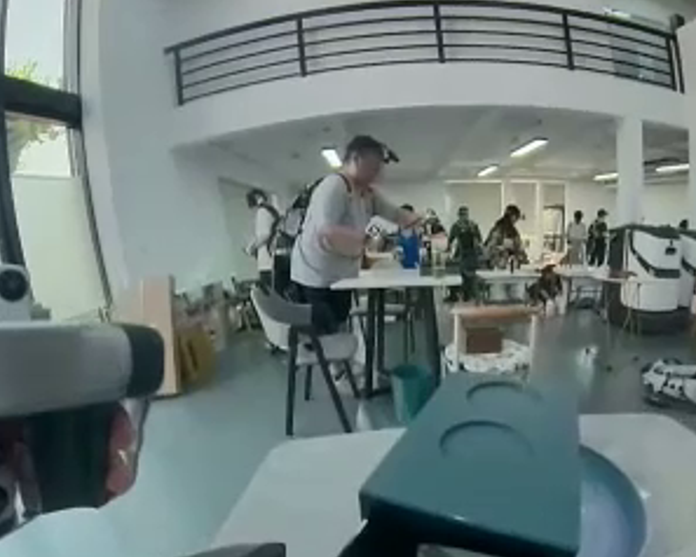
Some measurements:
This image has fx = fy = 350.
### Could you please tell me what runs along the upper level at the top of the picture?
It is a black metal railing along a balcony.

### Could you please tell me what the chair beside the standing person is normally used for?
It is normally used for sitting on.

### Check if pixel 209,356 is closer to camera than pixel 622,546. Write 1 for yes and 0 for no.
0

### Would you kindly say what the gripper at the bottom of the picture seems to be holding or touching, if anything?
Apparently a teal box-like object.

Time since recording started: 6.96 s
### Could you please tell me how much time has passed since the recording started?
6.96 seconds have passed since the recording started.

